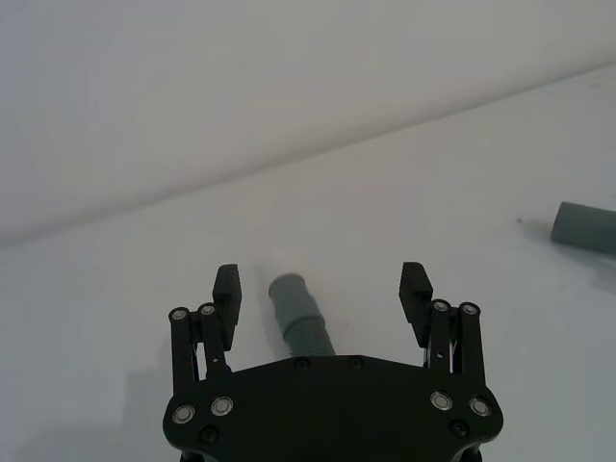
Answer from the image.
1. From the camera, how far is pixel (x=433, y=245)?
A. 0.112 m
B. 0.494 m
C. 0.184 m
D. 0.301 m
D.
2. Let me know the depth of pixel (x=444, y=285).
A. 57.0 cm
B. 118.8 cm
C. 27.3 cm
C.
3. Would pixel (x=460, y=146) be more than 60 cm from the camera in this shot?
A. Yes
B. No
B.
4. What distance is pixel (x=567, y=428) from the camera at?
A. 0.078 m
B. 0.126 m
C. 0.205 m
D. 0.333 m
C.
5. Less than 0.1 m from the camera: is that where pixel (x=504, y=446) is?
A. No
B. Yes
A.
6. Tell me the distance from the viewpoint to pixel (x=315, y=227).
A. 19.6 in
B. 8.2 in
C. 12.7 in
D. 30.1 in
C.
